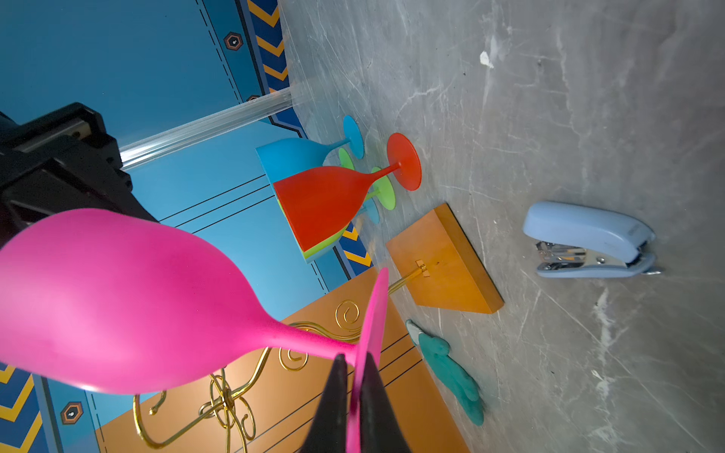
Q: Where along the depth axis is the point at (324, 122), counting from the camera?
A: Roughly 22.7 in.
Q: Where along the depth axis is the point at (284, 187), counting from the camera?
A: Roughly 10.6 in.
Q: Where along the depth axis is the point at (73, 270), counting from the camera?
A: Roughly 4.2 in.
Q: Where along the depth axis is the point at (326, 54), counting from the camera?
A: Roughly 16.6 in.
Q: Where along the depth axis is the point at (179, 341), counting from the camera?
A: Roughly 4.3 in.
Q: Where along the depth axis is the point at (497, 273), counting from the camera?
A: Roughly 10.4 in.
